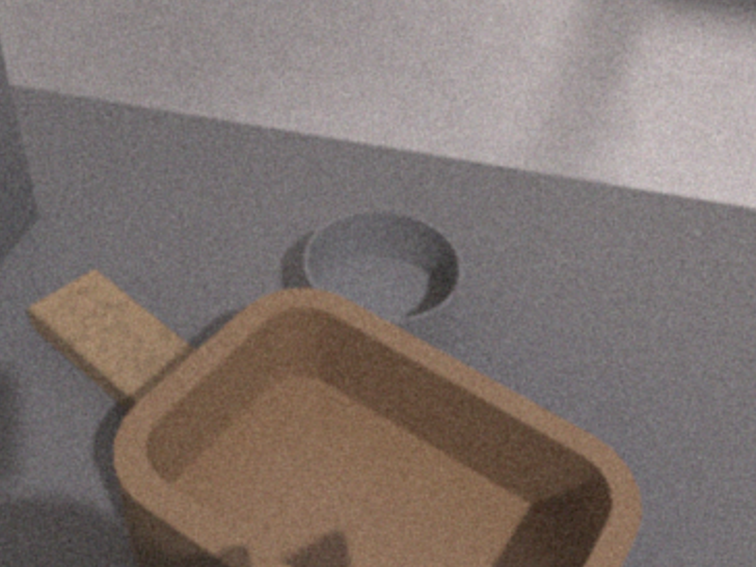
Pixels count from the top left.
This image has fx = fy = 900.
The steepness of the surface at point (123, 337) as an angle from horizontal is 0 deg.
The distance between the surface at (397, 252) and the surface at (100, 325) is 10.6 cm.
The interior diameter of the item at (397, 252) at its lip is 5.1 cm.
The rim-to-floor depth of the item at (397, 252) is 2.1 cm.
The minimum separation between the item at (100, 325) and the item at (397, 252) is 3.7 cm.
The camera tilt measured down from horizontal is 46 deg.
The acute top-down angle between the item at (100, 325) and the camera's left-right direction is 41 deg.
